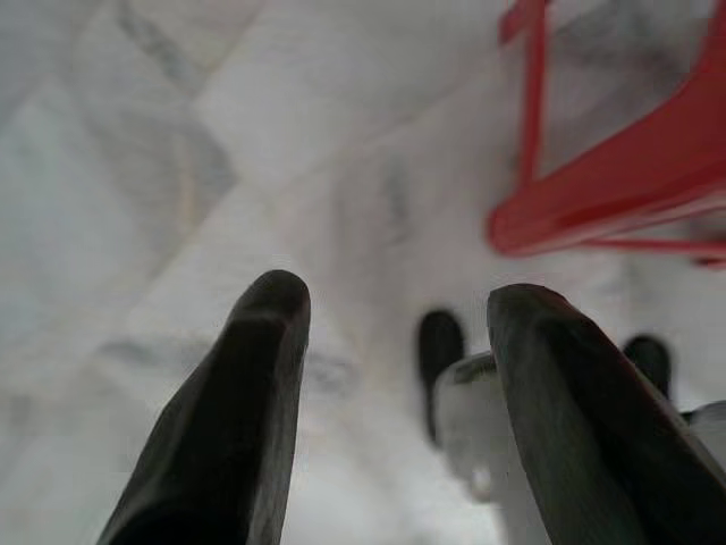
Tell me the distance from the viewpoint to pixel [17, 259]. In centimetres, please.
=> 78.9
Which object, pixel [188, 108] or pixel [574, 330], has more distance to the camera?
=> pixel [188, 108]
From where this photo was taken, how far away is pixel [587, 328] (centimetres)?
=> 7.6
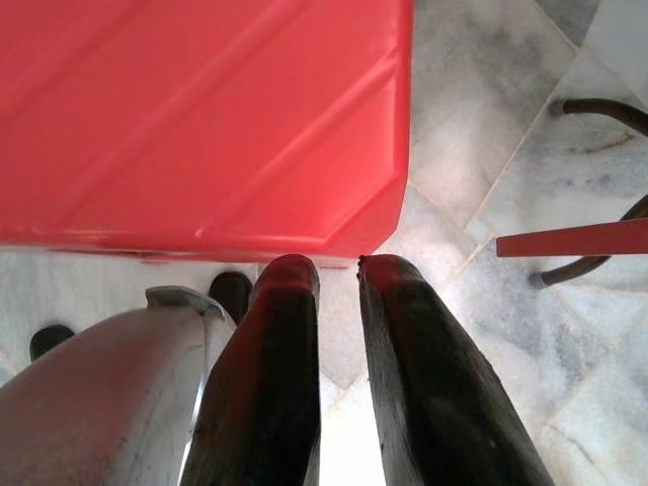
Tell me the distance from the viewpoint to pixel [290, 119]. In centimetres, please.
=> 16.6
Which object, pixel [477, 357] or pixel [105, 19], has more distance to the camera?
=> pixel [105, 19]
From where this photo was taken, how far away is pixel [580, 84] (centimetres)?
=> 63.4
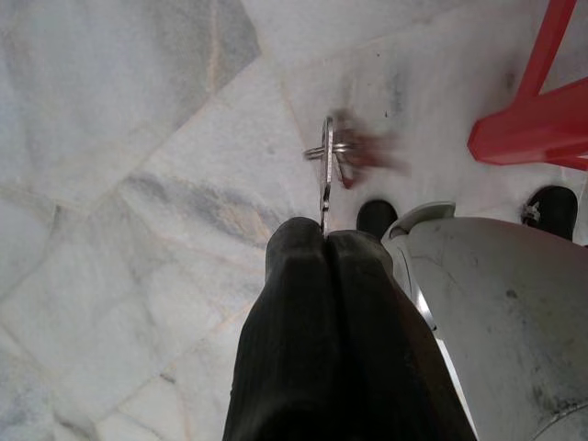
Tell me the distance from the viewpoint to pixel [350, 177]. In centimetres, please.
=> 62.2
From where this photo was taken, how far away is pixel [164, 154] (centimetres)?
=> 65.9
